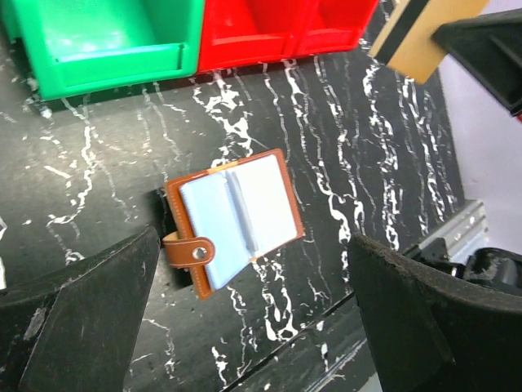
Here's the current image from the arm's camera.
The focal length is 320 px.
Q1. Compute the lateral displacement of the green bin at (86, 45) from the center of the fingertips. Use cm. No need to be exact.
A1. Left: 13 cm.

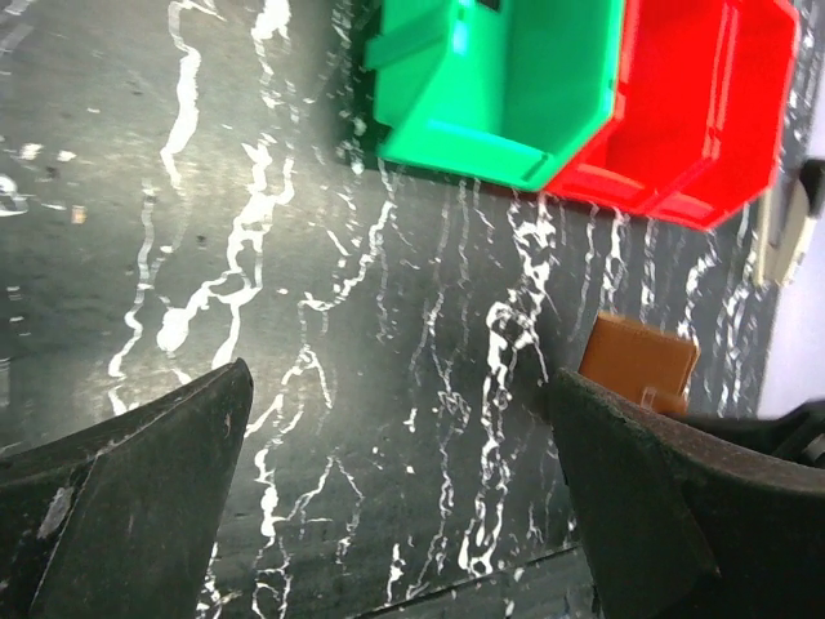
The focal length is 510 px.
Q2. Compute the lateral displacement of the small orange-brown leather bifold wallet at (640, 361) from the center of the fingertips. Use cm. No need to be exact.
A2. Right: 18 cm.

